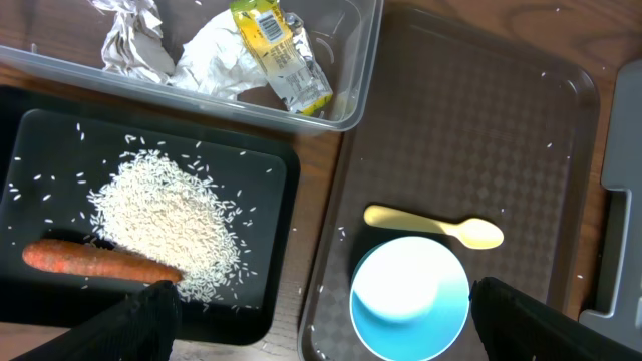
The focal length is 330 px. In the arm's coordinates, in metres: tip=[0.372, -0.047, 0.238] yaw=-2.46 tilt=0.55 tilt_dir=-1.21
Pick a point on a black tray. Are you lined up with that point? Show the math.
Black tray: at (45, 300)
Where the gripper would land: (276, 227)
Gap right in the image ≈ -0.209 m
Gap up in the image ≈ -0.067 m
Image right, in the arm's axes = (cos(yaw), sin(yaw)) = (cos(-2.46), sin(-2.46)) = (-0.777, -0.630)
Image up, in the arm's axes = (-sin(yaw), cos(yaw)) = (0.630, -0.777)
Move = gap right × image right + gap up × image up = -0.209 × (-0.777, -0.630) + (-0.067) × (0.630, -0.777) = (0.120, 0.184) m
Target = tip + move = (0.372, -0.047) + (0.120, 0.184) = (0.492, 0.137) m
Distance to move = √(0.120² + 0.184²) = 0.220 m
Lined up (within 0.02 m)? 0.220 ≥ 0.02, so no
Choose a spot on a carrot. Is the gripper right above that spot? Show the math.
Carrot: at (56, 256)
Where the gripper would land: (276, 227)
Gap right in the image ≈ -0.191 m
Gap up in the image ≈ -0.024 m
Image right, in the arm's axes = (cos(yaw), sin(yaw)) = (cos(-2.46), sin(-2.46)) = (-0.777, -0.630)
Image up, in the arm's axes = (-sin(yaw), cos(yaw)) = (0.630, -0.777)
Move = gap right × image right + gap up × image up = -0.191 × (-0.777, -0.630) + (-0.024) × (0.630, -0.777) = (0.133, 0.139) m
Target = tip + move = (0.372, -0.047) + (0.133, 0.139) = (0.505, 0.092) m
Distance to move = √(0.133² + 0.139²) = 0.192 m
Lined up (within 0.02 m)? 0.192 ≥ 0.02, so no
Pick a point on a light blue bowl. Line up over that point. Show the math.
Light blue bowl: at (408, 327)
Where the gripper would land: (276, 227)
Gap right in the image ≈ 0.140 m
Gap up in the image ≈ -0.106 m
Image right, in the arm's axes = (cos(yaw), sin(yaw)) = (cos(-2.46), sin(-2.46)) = (-0.777, -0.630)
Image up, in the arm's axes = (-sin(yaw), cos(yaw)) = (0.630, -0.777)
Move = gap right × image right + gap up × image up = 0.140 × (-0.777, -0.630) + (-0.106) × (0.630, -0.777) = (-0.176, -0.006) m
Target = tip + move = (0.372, -0.047) + (-0.176, -0.006) = (0.196, -0.053) m
Distance to move = √((-0.176)² + (-0.006)²) = 0.176 m
Lined up to begin with (within 0.02 m)? 0.176 ≥ 0.02, so no
